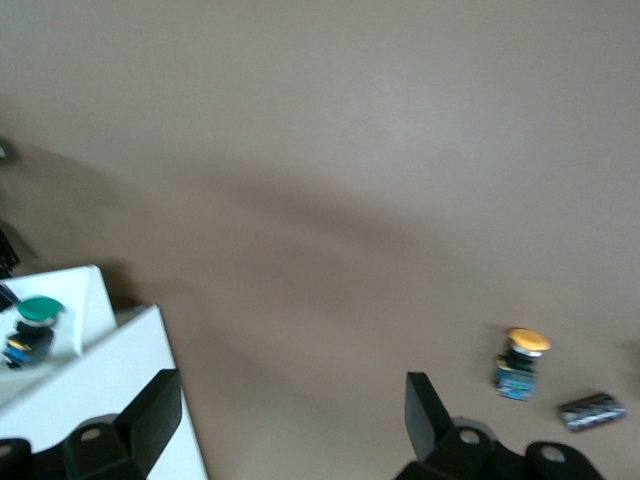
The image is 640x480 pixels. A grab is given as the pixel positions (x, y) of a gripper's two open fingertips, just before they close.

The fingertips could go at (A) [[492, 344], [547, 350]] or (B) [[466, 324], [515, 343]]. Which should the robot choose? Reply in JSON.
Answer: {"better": "A", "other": "finger_hits_object"}

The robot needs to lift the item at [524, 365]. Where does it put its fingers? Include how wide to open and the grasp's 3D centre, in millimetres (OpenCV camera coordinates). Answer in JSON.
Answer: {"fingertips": [[492, 356], [538, 365]], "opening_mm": 56, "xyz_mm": [236, 146, 470]}

